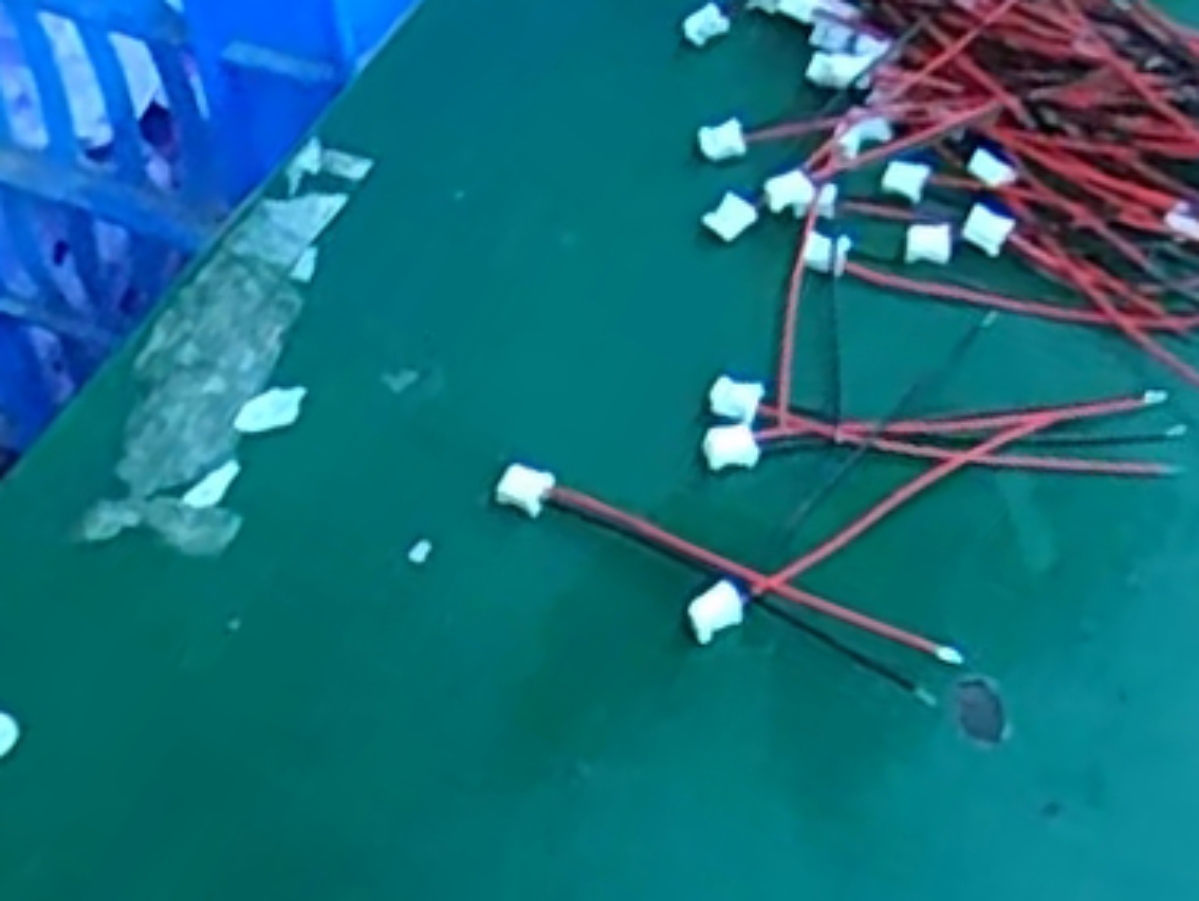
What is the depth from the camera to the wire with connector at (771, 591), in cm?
25.7
